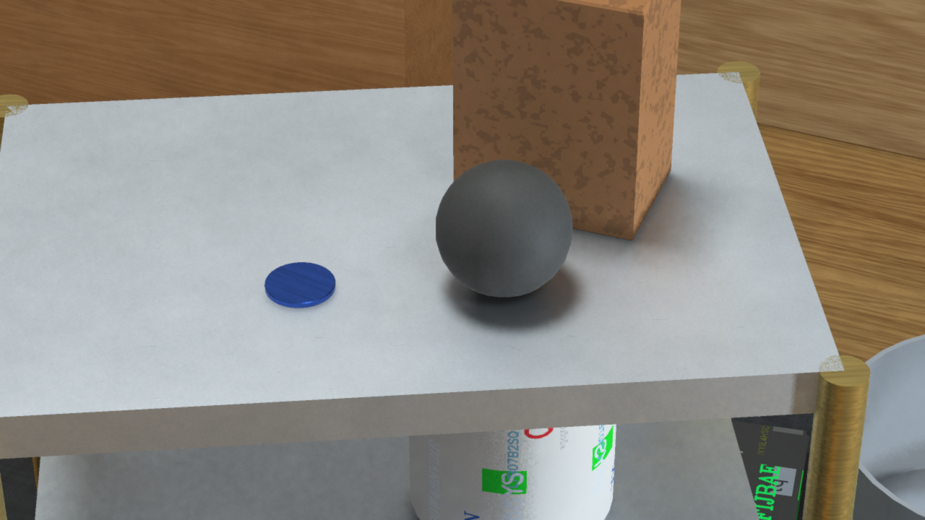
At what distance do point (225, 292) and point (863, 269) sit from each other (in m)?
1.930

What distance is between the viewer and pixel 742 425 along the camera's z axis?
4.360 feet

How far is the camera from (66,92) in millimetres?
2284

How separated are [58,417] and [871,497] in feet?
1.893

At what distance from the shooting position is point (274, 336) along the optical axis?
729 millimetres

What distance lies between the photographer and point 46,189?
31.32 inches

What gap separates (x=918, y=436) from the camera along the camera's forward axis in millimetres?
1303

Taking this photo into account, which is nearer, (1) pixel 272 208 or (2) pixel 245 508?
(1) pixel 272 208

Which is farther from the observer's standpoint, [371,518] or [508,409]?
[371,518]

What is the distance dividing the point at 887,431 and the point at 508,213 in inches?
24.39

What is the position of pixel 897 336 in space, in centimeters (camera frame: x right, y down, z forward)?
(45.9, 8.1, 250.8)

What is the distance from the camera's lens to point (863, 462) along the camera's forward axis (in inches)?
50.62

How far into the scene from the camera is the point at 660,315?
0.737m

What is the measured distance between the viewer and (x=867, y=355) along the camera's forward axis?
2482 millimetres

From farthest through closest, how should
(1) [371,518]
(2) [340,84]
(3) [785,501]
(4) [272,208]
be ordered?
1. (2) [340,84]
2. (3) [785,501]
3. (1) [371,518]
4. (4) [272,208]

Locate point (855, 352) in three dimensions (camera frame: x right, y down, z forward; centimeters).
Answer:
(41.1, 9.7, 248.6)

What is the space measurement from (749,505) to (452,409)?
0.197 metres
